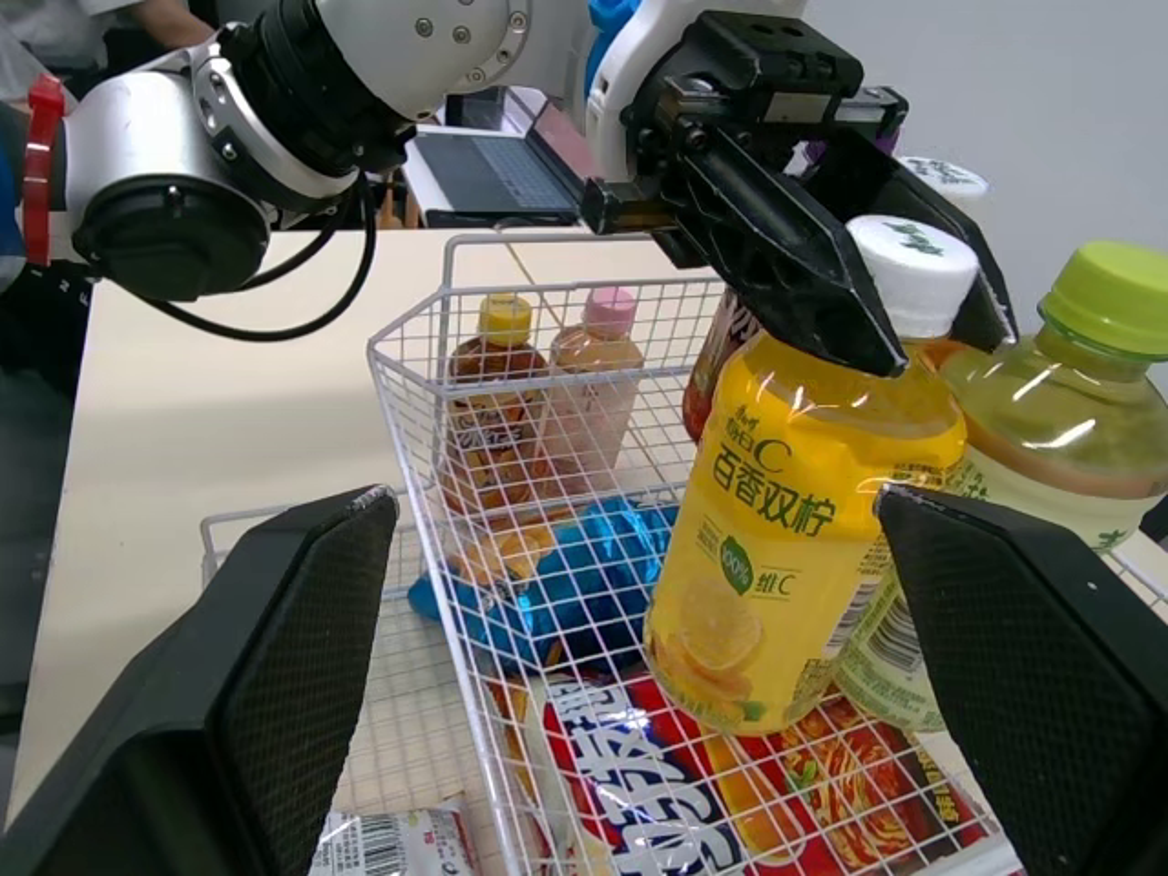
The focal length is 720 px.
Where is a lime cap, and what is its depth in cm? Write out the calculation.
Pixel: (1108, 296)
Opposite edges: (1099, 344), (1127, 243)
Size in pixels = sqrt((1127 - 1099)**2 + (344 - 243)**2) = 105 px
Actual size ~ 2.4 cm
Distance = focal length * actual size / size in pixels = 720 * 2.4 / 105 = 16.5 cm
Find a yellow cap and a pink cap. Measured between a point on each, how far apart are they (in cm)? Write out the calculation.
Yellow cap: at (504, 314), depth ~ 39.5 cm
Pink cap: at (610, 311), depth ~ 41.7 cm
Offset across the image ~ 5.9 cm
Depth offset = 41.7 - 39.5 = 2.2 cm
Straight-line distance = sqrt(offset across the image**2 + depth offset**2) = sqrt(5.9**2 + 2.2**2) = 6.3 cm
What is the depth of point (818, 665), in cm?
20.6
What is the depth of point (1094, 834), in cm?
6.1
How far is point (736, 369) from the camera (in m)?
0.174
